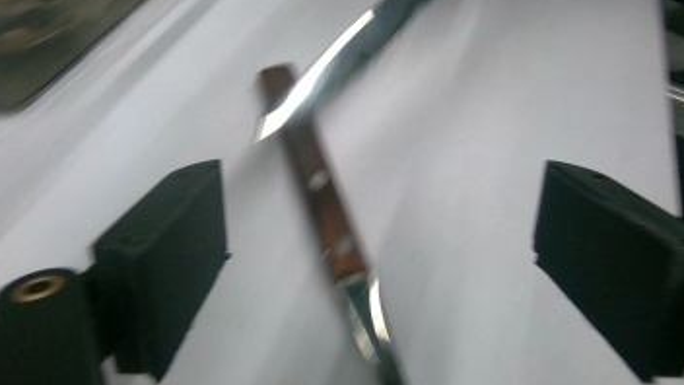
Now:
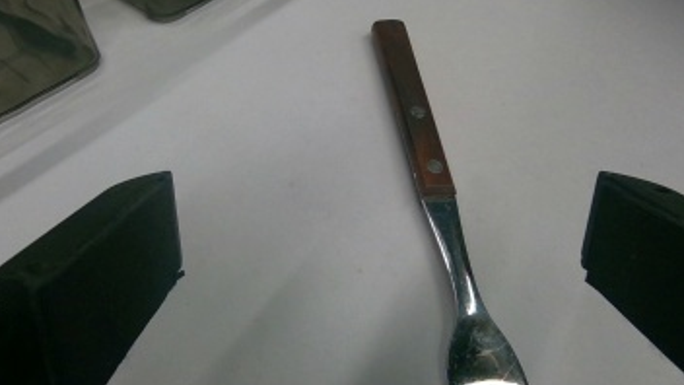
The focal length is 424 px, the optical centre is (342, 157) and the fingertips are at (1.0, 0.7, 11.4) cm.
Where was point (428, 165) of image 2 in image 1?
[338, 244]
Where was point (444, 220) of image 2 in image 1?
[361, 304]
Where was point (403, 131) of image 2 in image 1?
[308, 203]
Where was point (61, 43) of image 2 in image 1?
out of view
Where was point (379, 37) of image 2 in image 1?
[267, 88]
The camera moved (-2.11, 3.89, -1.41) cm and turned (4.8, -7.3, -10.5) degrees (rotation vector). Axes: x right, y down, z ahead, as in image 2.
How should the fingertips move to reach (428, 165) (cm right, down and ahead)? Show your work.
Same point in image 1: (338, 244)
Lens distortion: small
With the camera's turn undone = (338, 244) rotated by (-4.8, 7.3, 10.5) degrees = (373, 285)
Shift in y = 285 - 165 = 120 px
Pixels from centre = 285 - 157 = 128 px
Depth = (focal length * move down - pixels from centre * move ahead) / shift = (424 * 3.89 - 128 * (-1.41)) / 120 = (1649.36 - (-180.48)) / 120 = 1829.84 / 120 = 15.2 cm
Right of the camera = (x - centre x) * depth / focal length = (428 - 342) * 15.2 / 424 = 3.1 cm
Down from the camera = (y - centre y) * depth / focal length = (165 - 157) * 15.2 / 424 = 0.3 cm
Offset = (right, down, depth) - fingertips = (3.1, 0.3, 15.2) - (1.0, 0.7, 11.4) = (2.1, -0.4, 3.8) cm
Between the fingers? no
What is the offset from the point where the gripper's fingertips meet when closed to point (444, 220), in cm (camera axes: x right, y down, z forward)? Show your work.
Same point in image 1: (361, 304)
Lens distortion: small
With the camera's turn undone = (361, 304) rotated by (-4.8, 7.3, 10.5) degrees = (385, 353)
Shift in y = 353 - 220 = 133 px
Pixels from centre = 353 - 157 = 196 px
Depth = (focal length * move down - pixels from centre * move ahead) / shift = (424 * 3.89 - 196 * (-1.41)) / 133 = (1649.36 - (-276.36)) / 133 = 1925.72 / 133 = 14.5 cm
Right of the camera = (x - centre x) * depth / focal length = (444 - 342) * 14.5 / 424 = 3.5 cm
Down from the camera = (y - centre y) * depth / focal length = (220 - 157) * 14.5 / 424 = 2.2 cm
Offset = (right, down, depth) - fingertips = (3.5, 2.2, 14.5) - (1.0, 0.7, 11.4) = (2.5, 1.5, 3.1) cm
Between the fingers? no
